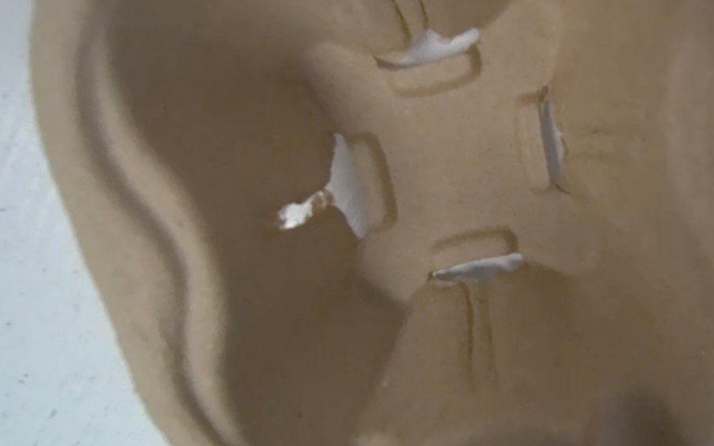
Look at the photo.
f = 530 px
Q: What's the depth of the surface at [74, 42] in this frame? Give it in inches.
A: about 3 in
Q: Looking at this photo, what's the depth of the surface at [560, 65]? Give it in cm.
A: about 10 cm
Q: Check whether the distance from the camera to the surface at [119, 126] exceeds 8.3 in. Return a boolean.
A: false
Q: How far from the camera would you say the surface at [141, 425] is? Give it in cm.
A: about 14 cm
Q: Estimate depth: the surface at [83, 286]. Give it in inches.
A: about 6 in
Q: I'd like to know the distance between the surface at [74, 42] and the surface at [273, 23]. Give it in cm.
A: about 3 cm
